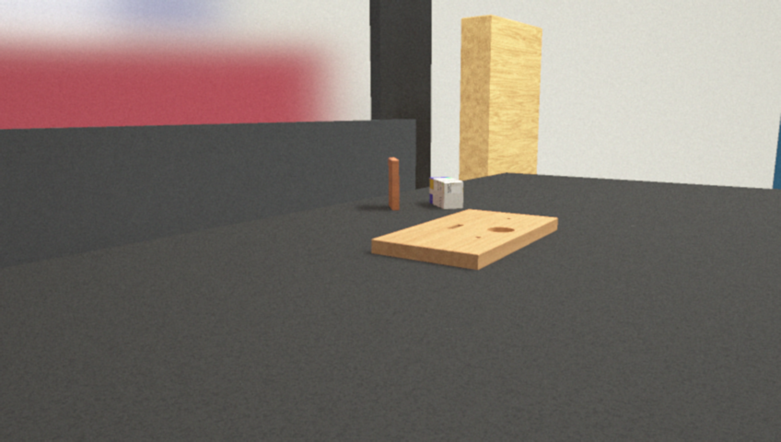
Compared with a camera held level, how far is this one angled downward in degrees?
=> 11
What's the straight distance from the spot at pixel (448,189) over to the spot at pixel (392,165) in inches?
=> 3.1
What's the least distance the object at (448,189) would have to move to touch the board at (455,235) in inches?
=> 3.1
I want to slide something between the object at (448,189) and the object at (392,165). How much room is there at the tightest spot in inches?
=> 2.1
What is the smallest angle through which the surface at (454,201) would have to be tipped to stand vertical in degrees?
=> 0
